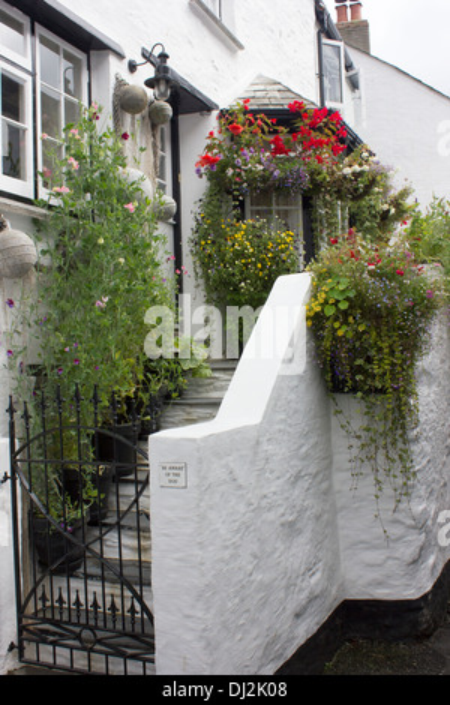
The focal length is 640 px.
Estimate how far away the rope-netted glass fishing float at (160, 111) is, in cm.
650.8
